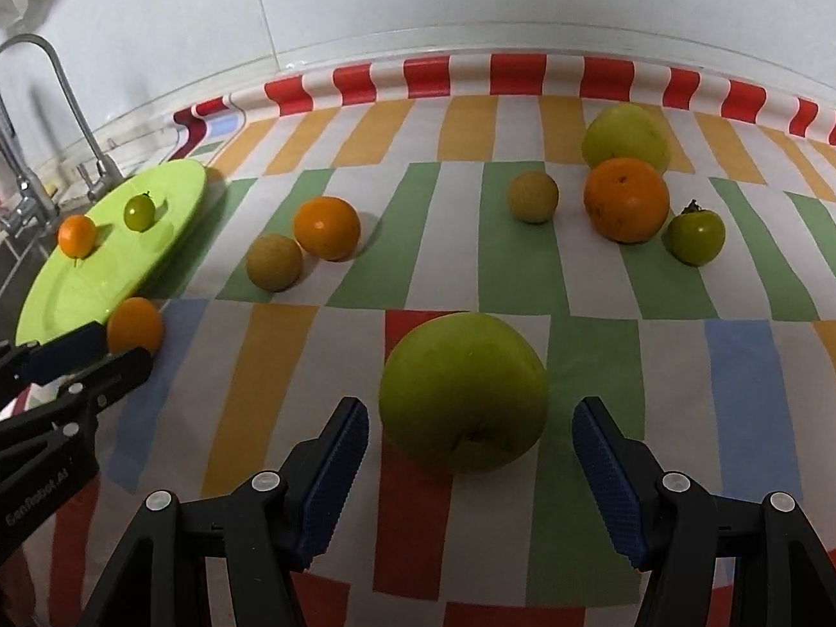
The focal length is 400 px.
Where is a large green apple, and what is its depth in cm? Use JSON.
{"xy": [465, 391], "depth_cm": 9.5}
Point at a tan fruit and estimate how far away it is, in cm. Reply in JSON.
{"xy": [274, 261], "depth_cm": 16.7}
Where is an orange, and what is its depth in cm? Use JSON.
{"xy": [327, 228], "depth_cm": 17.3}
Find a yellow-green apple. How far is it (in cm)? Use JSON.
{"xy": [625, 138], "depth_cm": 18.1}
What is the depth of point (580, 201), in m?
0.204
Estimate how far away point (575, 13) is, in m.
0.254
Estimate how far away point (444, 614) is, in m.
0.091
